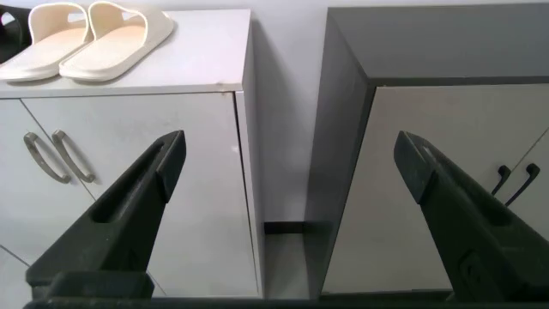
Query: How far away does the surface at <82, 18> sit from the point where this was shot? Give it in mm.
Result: 485 millimeters.
